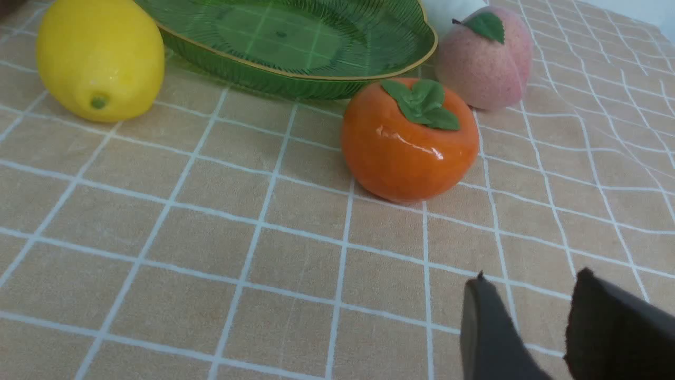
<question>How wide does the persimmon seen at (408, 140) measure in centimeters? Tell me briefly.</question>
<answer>8.2 cm</answer>
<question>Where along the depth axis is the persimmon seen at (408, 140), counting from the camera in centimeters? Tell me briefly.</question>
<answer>Roughly 26.0 cm.</answer>
